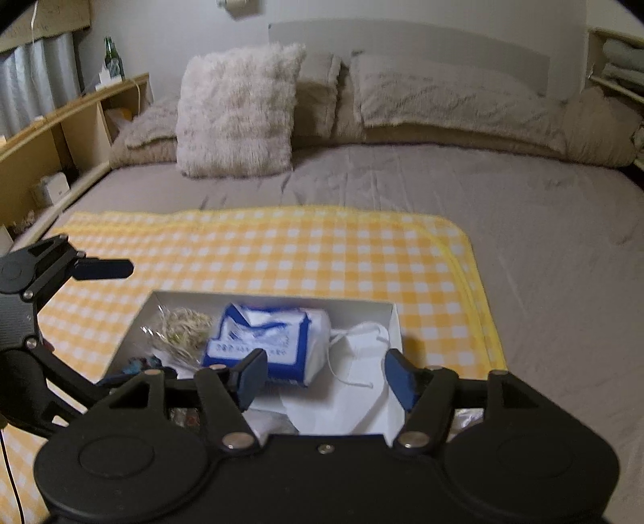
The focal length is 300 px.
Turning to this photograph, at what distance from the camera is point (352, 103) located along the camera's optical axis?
750 millimetres

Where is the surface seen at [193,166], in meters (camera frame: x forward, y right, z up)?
(0.691, -0.360, 0.299)

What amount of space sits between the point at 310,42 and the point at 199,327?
1075 mm

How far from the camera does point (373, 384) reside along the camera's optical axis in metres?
0.285

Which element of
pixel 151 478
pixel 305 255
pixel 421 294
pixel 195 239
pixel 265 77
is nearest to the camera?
pixel 151 478

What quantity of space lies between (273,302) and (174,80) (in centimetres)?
120.6

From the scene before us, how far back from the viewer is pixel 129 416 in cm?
5.5

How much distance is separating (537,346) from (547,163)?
711mm

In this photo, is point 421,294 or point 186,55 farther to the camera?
point 186,55

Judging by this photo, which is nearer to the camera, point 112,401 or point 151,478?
point 151,478

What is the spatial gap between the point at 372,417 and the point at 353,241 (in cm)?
28.3

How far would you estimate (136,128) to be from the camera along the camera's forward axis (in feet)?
2.434

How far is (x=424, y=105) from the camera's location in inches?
27.46

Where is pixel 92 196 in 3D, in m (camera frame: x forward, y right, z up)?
(0.685, -0.737, 0.259)

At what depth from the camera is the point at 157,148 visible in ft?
2.540

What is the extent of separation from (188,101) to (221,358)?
716mm

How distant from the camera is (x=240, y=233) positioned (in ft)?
1.665

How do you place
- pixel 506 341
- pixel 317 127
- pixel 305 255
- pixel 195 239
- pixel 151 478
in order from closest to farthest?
pixel 151 478, pixel 506 341, pixel 305 255, pixel 195 239, pixel 317 127

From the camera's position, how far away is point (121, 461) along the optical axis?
0.131 feet

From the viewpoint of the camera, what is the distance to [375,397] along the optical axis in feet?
0.905

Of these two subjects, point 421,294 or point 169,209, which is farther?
point 169,209

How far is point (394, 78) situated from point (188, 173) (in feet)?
2.094

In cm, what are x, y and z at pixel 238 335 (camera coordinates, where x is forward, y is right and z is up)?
(29.2, -9.3, -5.6)
